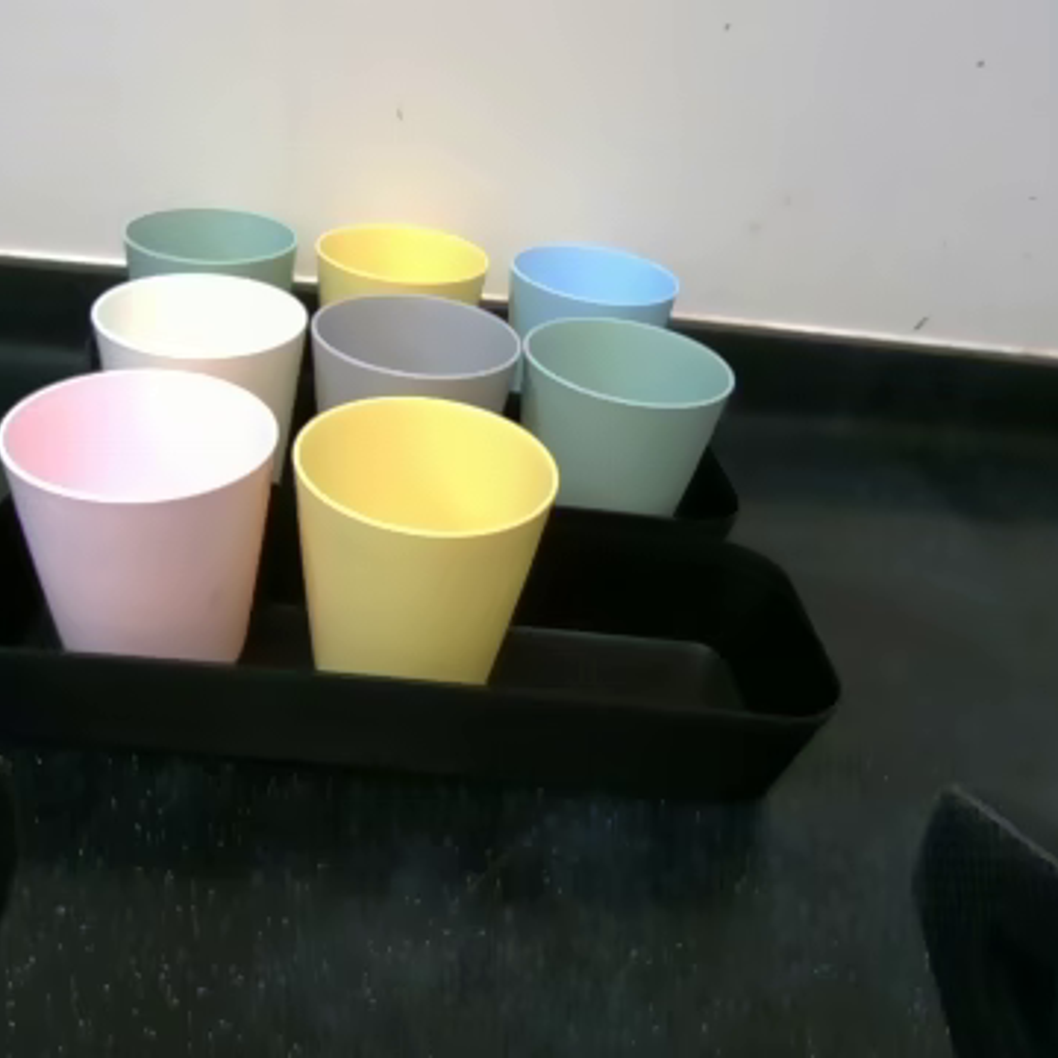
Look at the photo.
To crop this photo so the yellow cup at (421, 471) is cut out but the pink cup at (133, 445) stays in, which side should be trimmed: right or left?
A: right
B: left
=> A: right
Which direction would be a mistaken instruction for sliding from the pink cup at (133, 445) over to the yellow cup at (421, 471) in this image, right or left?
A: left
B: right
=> A: left
